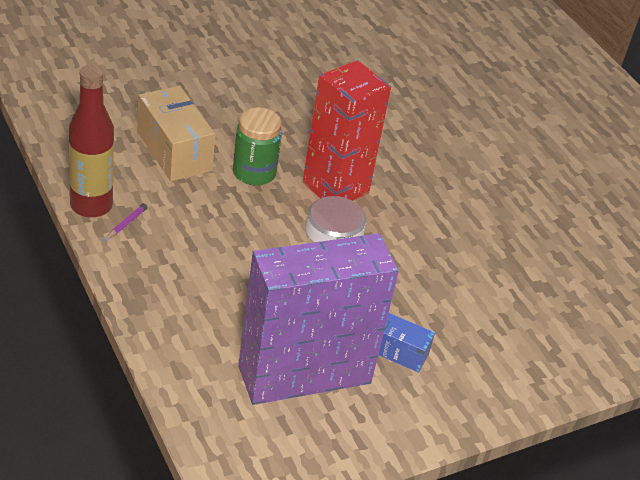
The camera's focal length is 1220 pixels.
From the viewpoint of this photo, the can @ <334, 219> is 6 feet away.
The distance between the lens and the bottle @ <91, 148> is 5 feet.
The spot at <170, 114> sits 6 feet from the camera.
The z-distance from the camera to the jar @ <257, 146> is 6 feet.
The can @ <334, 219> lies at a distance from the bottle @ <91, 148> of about 1 foot.
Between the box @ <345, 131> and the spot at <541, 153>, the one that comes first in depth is the box @ <345, 131>.
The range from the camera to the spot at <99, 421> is 7 feet.
